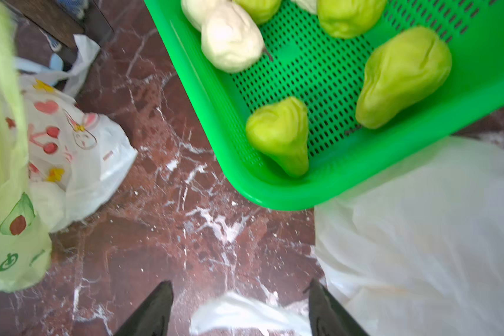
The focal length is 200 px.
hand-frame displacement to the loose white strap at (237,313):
left: 0.002 m, down: 0.173 m and forward: 0.092 m
